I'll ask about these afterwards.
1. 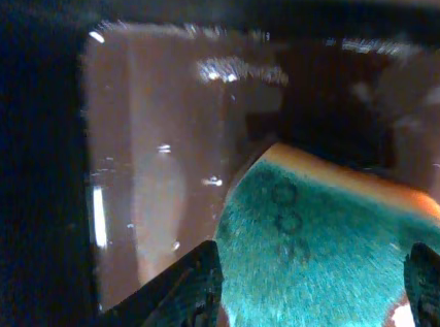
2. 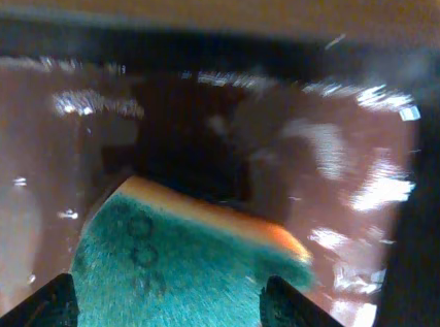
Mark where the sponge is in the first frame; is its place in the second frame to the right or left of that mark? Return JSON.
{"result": "left"}
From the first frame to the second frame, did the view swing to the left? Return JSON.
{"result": "no"}
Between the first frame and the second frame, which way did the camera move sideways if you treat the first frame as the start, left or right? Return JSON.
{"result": "right"}
